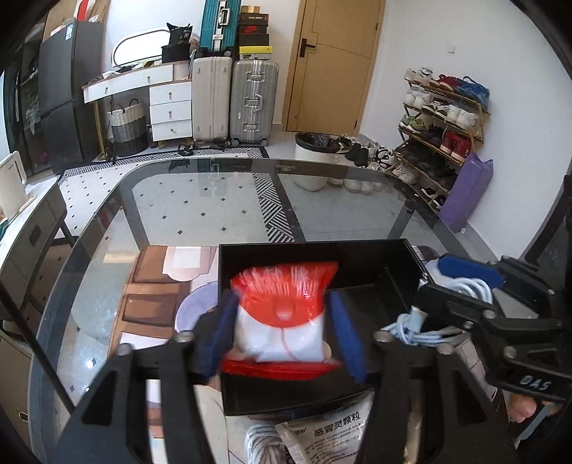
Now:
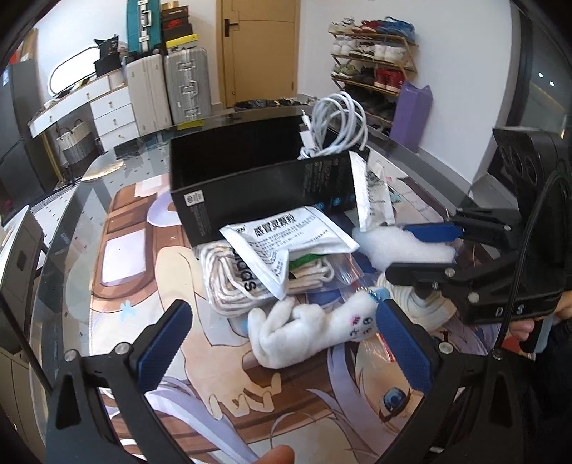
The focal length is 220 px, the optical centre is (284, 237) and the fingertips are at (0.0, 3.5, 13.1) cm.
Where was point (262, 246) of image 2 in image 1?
[317, 447]
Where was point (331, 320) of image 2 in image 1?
out of view
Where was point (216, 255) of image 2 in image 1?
[265, 446]
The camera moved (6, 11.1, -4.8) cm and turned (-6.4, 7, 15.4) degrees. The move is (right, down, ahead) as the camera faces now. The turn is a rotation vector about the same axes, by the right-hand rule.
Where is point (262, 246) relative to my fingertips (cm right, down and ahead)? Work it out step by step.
Same point in image 1: (317, 447)
Lens distortion: too large to triangulate
Depth by eye ≈ 15.9 cm
Right of the camera = (x - centre x) * depth / focal length = (262 - 284) * 15.9 / 220 = -1.6 cm
Down from the camera = (y - centre y) * depth / focal length = (246 - 237) * 15.9 / 220 = 0.7 cm
Offset = (right, down, depth) - fingertips = (-1.6, 0.7, 15.9) - (0.0, 3.5, 13.1) = (-1.6, -2.8, 2.8) cm
Is that point where the fingertips would close? no
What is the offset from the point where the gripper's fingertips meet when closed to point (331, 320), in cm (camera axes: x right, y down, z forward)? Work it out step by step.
Same point in image 1: out of view, so can't triangulate
Depth by eye ≈ 12.2 cm
Right of the camera ≈ 2.7 cm
Down from the camera ≈ 4.9 cm
Offset = (right, down, depth) - fingertips = (2.7, 4.9, 12.2) - (0.0, 3.5, 13.1) = (2.7, 1.4, -0.9) cm
Is that point where the fingertips would close? maybe
